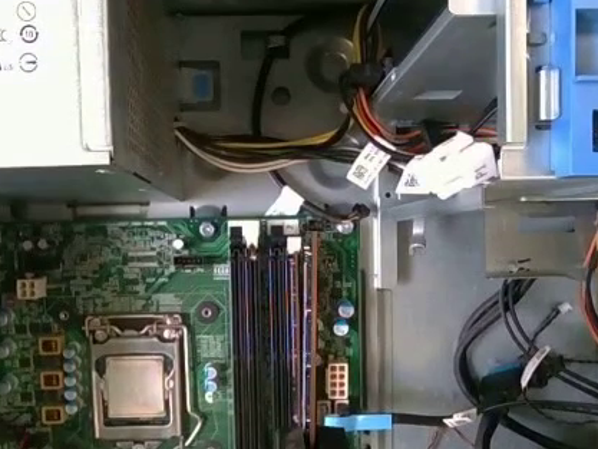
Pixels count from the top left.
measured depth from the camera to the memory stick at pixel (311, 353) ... 28.4 cm
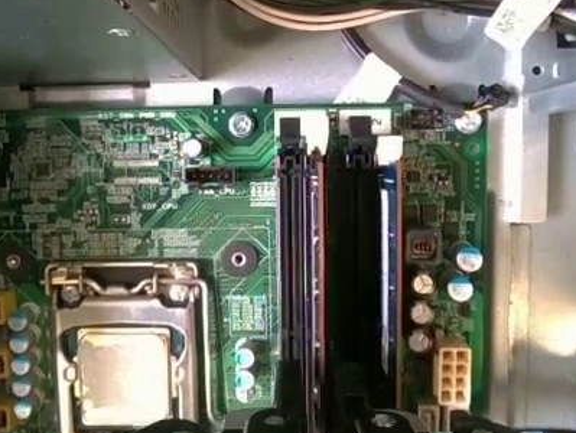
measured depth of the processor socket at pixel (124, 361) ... 18.5 cm
